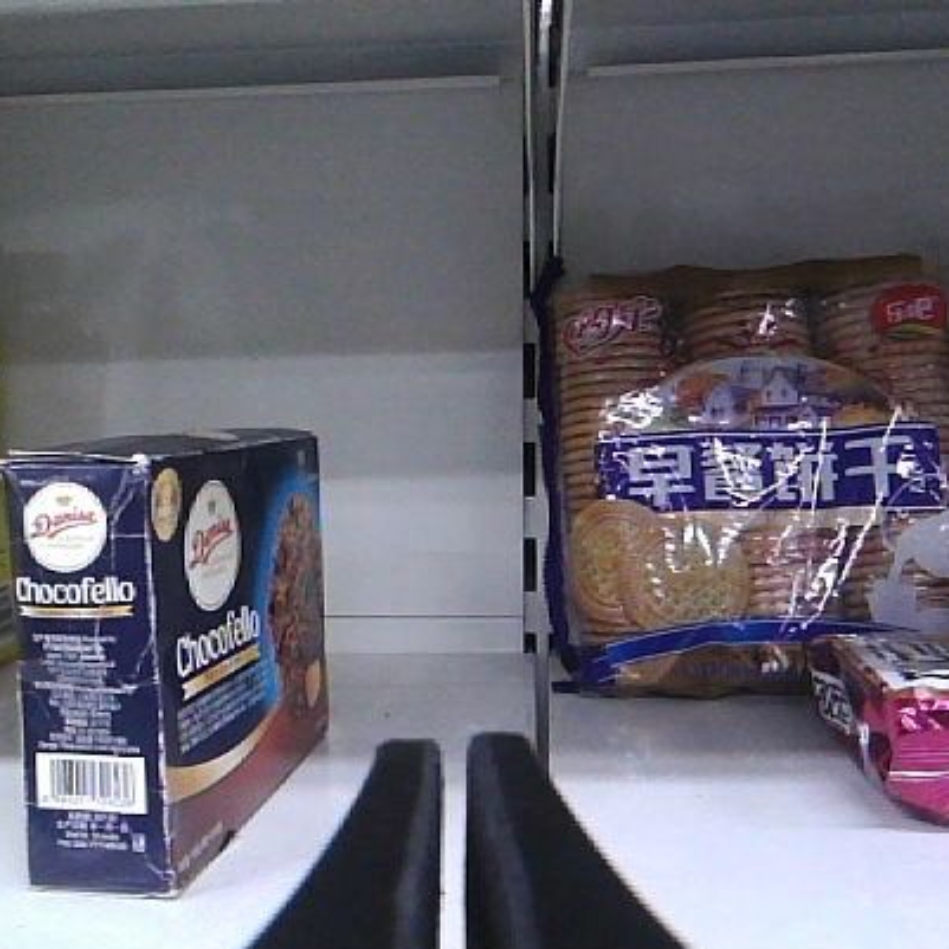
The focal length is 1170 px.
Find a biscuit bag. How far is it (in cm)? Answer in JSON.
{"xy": [756, 427], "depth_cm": 48.8}
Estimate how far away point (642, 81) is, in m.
0.545
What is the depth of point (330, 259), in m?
0.581
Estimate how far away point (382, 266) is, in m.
0.580
